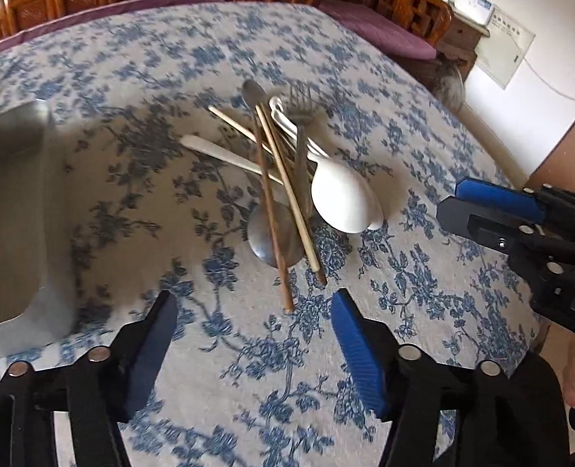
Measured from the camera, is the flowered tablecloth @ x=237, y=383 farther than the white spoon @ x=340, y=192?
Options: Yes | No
No
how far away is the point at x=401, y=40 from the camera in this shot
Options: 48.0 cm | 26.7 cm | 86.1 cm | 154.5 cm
86.1 cm
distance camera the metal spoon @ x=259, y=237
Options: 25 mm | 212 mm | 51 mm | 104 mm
212 mm
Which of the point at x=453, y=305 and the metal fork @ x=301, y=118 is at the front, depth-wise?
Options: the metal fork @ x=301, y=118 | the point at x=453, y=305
the point at x=453, y=305
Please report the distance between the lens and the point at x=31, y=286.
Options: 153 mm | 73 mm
153 mm
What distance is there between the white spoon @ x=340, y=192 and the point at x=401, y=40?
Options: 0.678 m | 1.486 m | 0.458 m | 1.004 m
1.004 m
